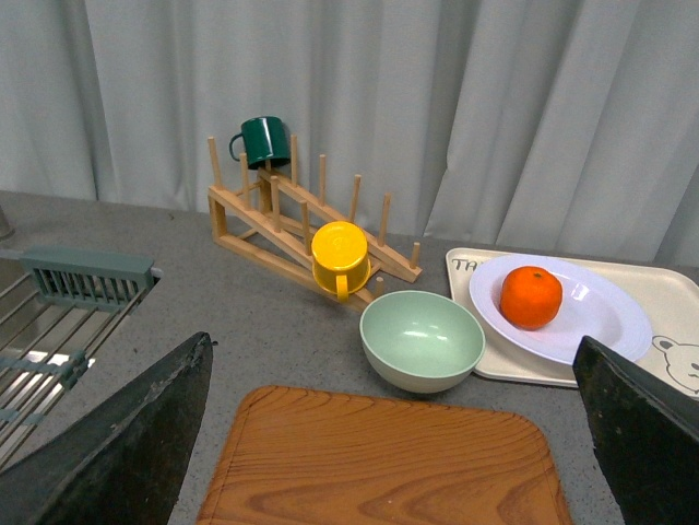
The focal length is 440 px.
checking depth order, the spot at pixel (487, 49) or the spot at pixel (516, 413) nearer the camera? spot at pixel (516, 413)
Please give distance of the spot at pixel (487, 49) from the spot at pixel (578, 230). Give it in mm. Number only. 338
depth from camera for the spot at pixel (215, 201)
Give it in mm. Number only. 666
